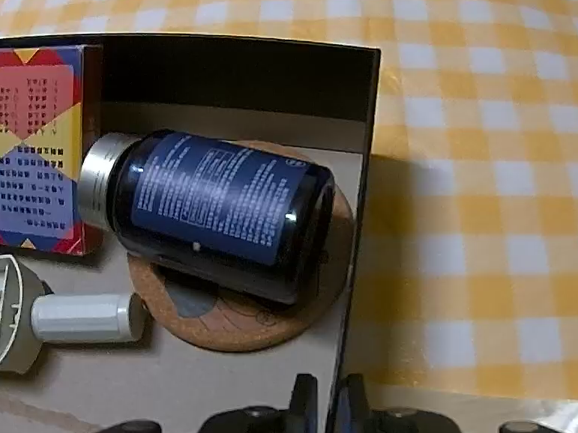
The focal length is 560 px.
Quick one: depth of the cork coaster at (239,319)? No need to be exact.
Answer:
approximately 22 cm
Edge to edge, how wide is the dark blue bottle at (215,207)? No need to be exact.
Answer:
approximately 5 cm
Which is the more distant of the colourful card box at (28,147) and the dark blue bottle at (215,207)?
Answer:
the colourful card box
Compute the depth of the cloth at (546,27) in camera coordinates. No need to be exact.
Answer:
approximately 30 cm
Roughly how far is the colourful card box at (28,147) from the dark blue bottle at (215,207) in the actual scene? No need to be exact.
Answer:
approximately 10 cm
